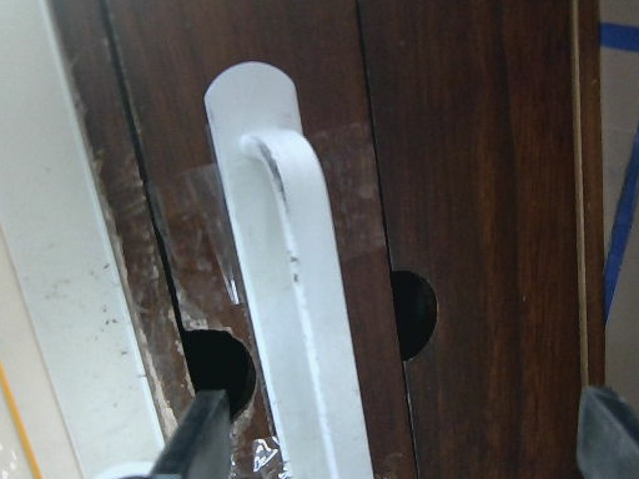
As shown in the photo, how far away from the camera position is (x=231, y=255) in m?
0.194

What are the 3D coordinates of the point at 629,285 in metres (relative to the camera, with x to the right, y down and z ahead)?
(0.141, 0.021, 0.257)

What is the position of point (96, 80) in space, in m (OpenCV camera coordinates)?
(-0.063, -0.045, 0.171)

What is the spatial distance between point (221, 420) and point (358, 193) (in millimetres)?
101

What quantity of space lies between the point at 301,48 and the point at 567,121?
12.2cm

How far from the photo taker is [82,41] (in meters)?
0.168

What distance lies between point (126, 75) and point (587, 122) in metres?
0.185

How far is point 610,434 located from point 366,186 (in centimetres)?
11.8

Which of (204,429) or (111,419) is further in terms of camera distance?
(111,419)

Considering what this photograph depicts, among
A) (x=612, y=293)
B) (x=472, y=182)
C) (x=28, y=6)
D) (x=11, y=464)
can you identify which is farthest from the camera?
(x=612, y=293)

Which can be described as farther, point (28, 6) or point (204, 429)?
point (28, 6)

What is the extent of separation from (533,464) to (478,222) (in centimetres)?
12.8

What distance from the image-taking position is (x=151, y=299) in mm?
187

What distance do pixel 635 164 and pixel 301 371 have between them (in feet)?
0.538

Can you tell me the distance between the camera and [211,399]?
0.445 feet

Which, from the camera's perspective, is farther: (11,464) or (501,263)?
(501,263)

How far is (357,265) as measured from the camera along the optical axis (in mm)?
214

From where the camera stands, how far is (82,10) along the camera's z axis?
166mm

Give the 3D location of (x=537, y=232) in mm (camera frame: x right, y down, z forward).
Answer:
(94, -3, 247)

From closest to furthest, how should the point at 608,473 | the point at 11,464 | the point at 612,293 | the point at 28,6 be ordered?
the point at 608,473, the point at 28,6, the point at 11,464, the point at 612,293

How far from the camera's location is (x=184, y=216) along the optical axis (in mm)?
186

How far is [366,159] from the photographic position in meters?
0.208

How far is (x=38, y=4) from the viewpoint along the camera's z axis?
0.165 meters
